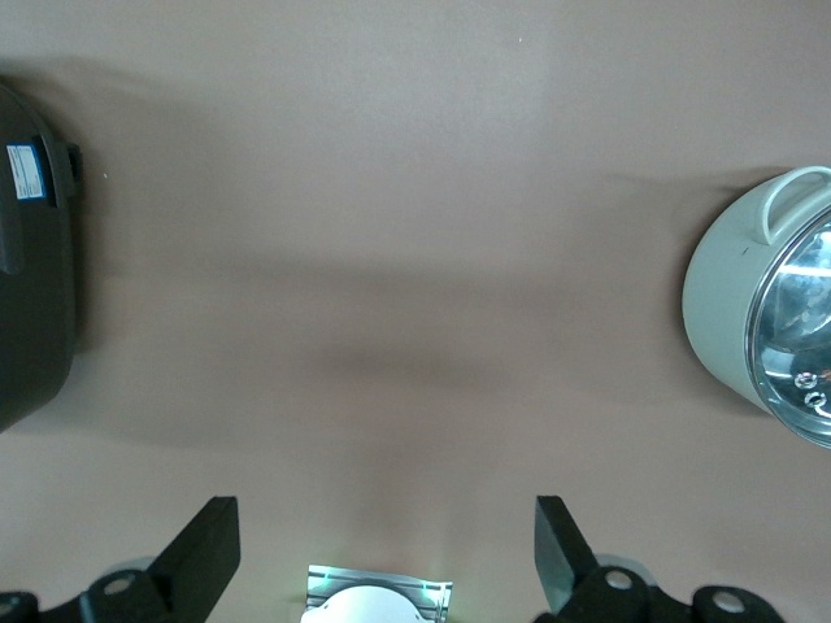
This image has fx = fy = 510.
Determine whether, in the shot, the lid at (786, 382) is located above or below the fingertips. The lid at (786, 382) appears above the fingertips in the shot.
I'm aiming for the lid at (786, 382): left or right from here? Right for the lid at (786, 382).
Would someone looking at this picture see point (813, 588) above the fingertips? No.
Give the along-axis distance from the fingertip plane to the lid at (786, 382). 28.9cm forward.
